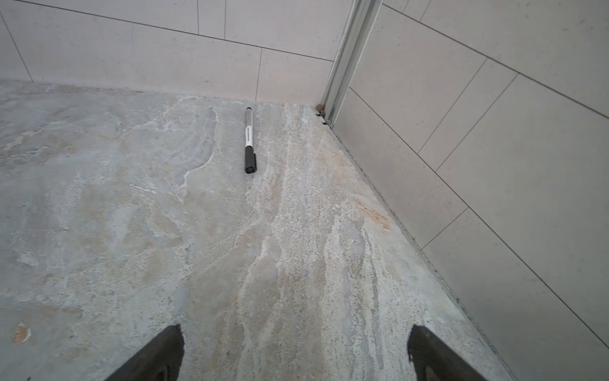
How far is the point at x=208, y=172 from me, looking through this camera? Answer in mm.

266 mm.

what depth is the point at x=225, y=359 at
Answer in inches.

5.9 in.

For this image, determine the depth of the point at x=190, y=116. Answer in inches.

13.2 in.

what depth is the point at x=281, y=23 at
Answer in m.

0.376 m.

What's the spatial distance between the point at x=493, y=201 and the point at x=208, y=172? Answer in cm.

31.7 cm.

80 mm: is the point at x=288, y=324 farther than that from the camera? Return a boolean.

True

